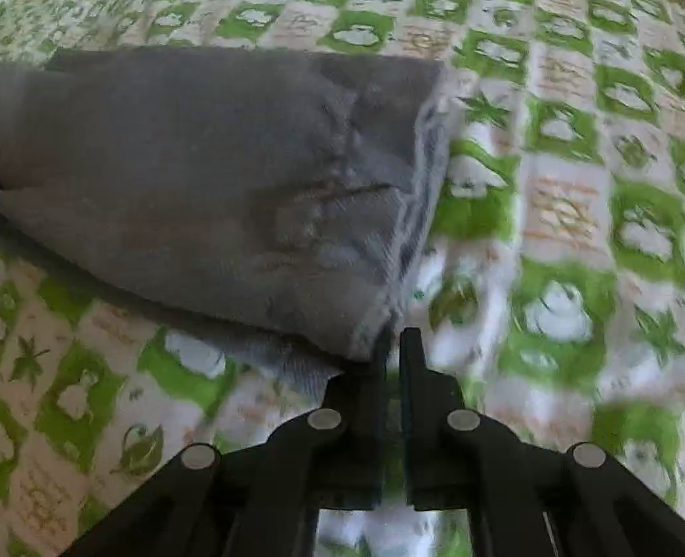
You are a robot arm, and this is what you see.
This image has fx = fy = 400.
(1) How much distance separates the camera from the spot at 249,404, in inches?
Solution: 4.7 in
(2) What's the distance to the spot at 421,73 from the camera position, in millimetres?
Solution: 155 mm
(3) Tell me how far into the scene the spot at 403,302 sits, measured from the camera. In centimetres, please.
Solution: 12.5 cm
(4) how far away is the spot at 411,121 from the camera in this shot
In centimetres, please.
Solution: 14.6 cm
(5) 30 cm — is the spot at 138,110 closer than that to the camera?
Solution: yes
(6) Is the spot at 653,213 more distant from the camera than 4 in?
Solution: yes
